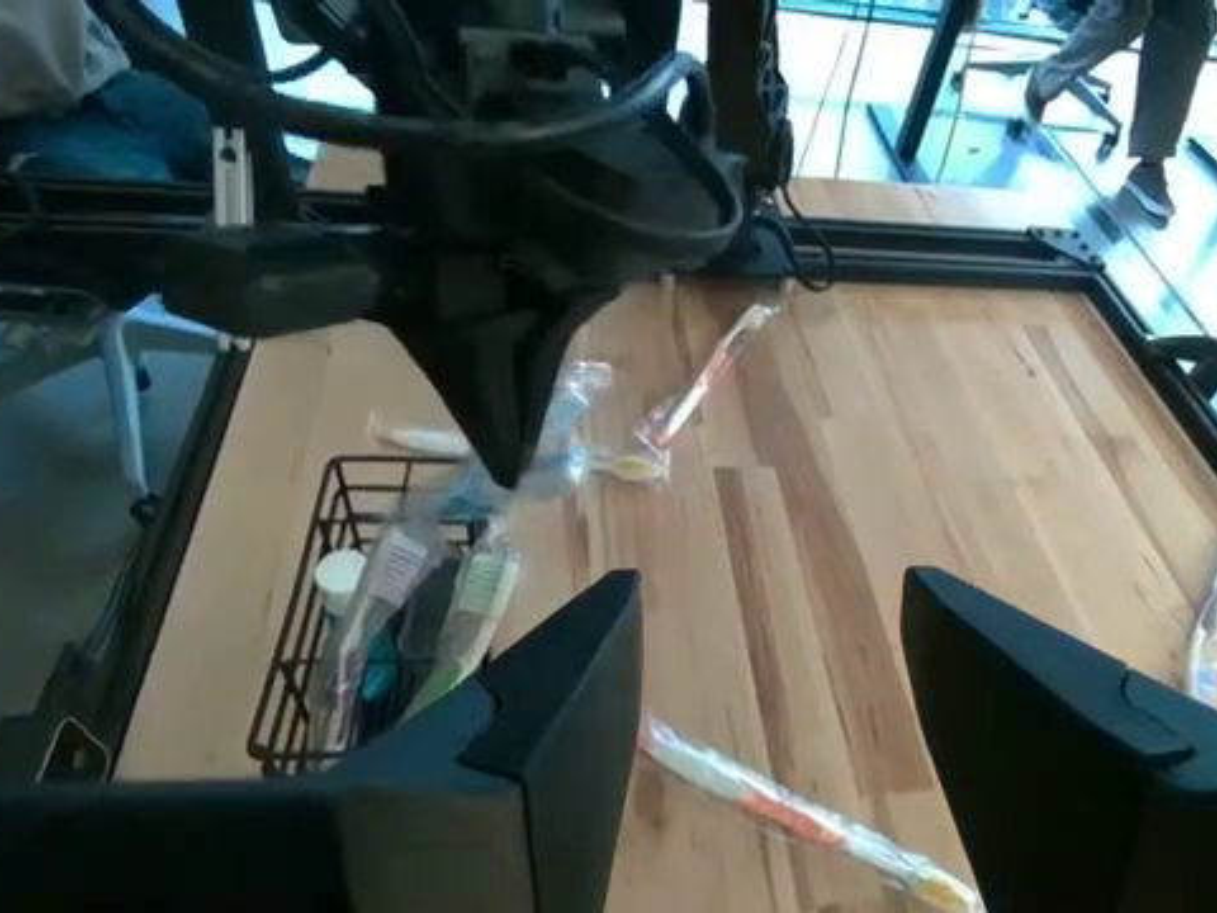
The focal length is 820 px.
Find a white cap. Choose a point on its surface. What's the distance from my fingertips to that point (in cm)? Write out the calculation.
Where the fingertips would meet: at (789, 595), depth ≈ 10.9 cm
White cap: at (328, 579), depth ≈ 35.3 cm
Ahead = object depth - fingertip depth = 35.3 - 10.9 = 24.4 cm
Right of the fingertips ≈ -17.5 cm
Down from the fingertips ≈ 3.5 cm
Total distance = √(ahead² + right² + down²) = √(24.4² + (-17.5)² + 3.5²) = 30.2 cm
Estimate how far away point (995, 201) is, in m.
0.879
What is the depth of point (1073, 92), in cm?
308.3
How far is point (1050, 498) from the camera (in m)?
0.598
